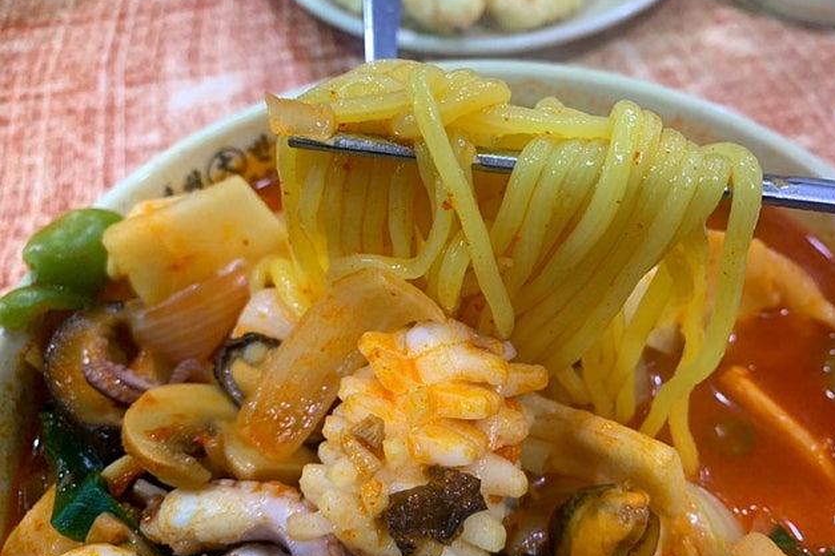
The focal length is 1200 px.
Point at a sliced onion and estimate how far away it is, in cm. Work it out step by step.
Location: (195, 315)
Endpoints: (143, 346), (248, 279)
Size in pixels = sqrt((248 - 143)**2 + (346 - 279)**2) = 125 px
Physical size ~ 2.9 cm
Depth = focal length * physical size / size in pixels = 1200 * 2.9 / 125 = 27.8 cm
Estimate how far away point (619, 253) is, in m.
0.245
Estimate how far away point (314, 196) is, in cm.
24.6
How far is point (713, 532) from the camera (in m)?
0.264
